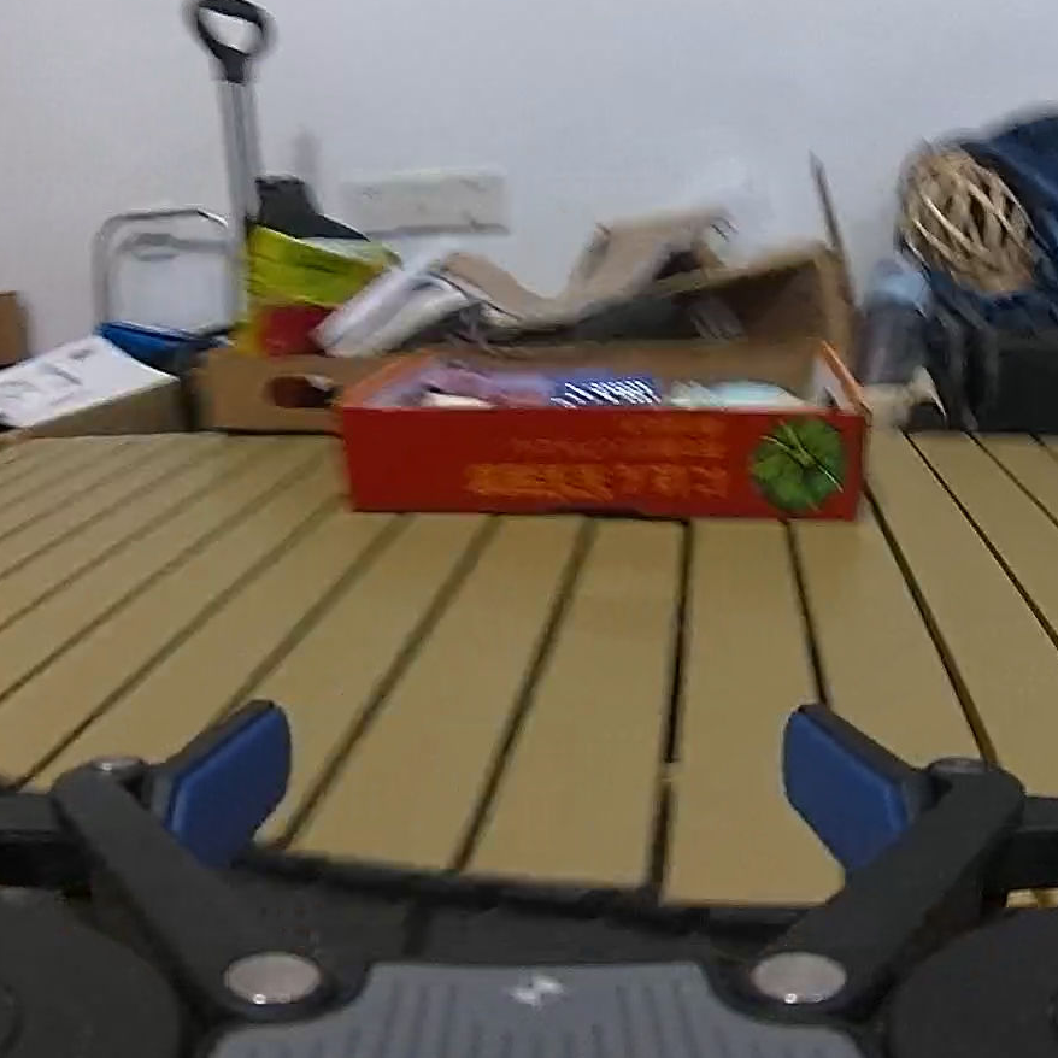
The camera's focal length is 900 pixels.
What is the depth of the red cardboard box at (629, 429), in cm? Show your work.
Actual size: about 32.0 cm
Opposite edges: (341, 427), (864, 431)
Apparent size = sqrt((864 - 341)^2 + (431 - 427)^2) = 523 px
Depth = focal length * actual size / apparent size = 900 * 32.0 / 523 = 55.1 cm
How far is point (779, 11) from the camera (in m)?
1.115
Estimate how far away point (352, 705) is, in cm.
35.4
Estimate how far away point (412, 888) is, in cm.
25.7
